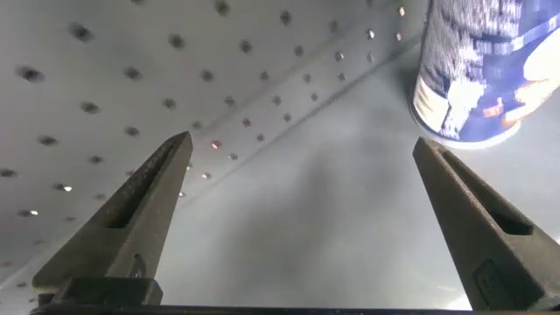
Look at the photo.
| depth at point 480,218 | 3.3 inches |
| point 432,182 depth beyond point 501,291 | 1.4 inches |
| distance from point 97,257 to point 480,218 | 4.2 inches |
